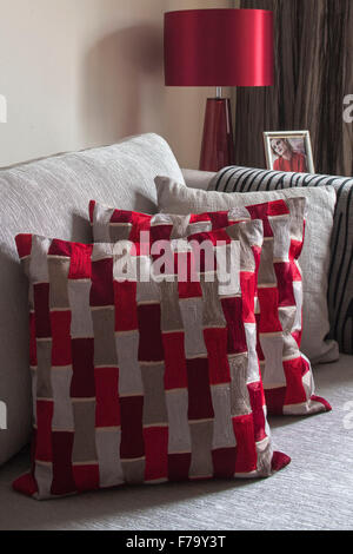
### How wide does the framed photo of woman measure?
Options: 0.3 feet | 0.5 feet | 1.1 feet | 0.1 feet
0.5 feet

### Which lies at a shorter distance from the camera: the woven cushion cover at pixel (139,373) or the lamp stand?
Options: the woven cushion cover | the lamp stand
the woven cushion cover

### Looking at the table lamp, how wide is it?
Options: 2.2 feet | 1.0 feet
1.0 feet

